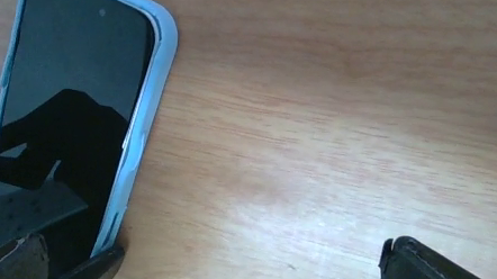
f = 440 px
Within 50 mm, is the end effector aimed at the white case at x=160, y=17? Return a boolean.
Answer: true
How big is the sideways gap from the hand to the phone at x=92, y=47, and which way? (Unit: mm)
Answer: 50 mm to the left
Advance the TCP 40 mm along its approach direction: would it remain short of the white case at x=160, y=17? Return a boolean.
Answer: true
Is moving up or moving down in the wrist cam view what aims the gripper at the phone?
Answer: up
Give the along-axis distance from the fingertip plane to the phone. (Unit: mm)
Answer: 101 mm
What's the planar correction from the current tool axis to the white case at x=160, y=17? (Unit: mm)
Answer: 20 mm to the left, 29 mm up
